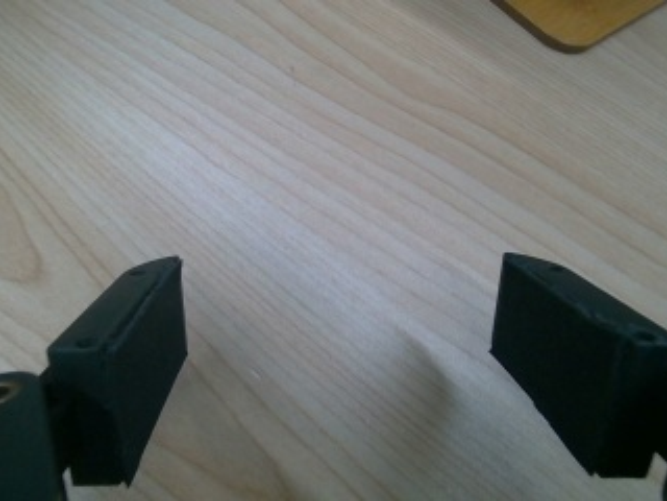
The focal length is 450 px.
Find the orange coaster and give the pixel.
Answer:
[580,19]

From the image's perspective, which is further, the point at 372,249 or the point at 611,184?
the point at 611,184

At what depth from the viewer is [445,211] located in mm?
144

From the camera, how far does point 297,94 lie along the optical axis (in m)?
0.152

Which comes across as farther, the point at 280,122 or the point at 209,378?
the point at 280,122

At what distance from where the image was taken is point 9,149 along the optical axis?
12.3 centimetres

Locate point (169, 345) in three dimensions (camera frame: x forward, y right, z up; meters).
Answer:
(0.081, -0.030, -0.017)

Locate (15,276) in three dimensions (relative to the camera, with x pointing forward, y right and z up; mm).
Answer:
(108, -80, -7)

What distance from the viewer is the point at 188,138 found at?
0.136 meters

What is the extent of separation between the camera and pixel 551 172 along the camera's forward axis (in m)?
0.160

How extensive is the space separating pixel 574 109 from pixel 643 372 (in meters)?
0.139

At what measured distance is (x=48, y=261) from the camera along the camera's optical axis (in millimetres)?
112

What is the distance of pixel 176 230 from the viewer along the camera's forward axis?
122 mm

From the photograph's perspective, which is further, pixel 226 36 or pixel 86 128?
pixel 226 36

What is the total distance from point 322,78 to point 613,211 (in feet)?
0.357

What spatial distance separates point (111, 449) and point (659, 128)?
0.693ft

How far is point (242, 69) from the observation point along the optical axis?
0.153 m
